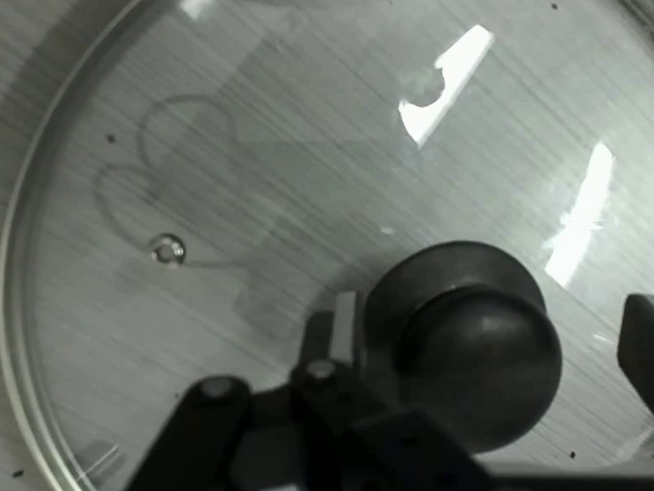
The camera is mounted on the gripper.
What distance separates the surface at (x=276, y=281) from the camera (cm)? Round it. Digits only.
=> 20
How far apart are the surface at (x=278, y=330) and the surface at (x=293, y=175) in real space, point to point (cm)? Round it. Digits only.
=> 5
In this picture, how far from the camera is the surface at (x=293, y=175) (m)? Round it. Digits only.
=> 0.20
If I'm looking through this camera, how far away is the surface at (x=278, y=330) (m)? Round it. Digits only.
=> 0.21
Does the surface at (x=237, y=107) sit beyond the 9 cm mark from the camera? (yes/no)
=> yes
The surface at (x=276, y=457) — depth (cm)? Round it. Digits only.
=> 11
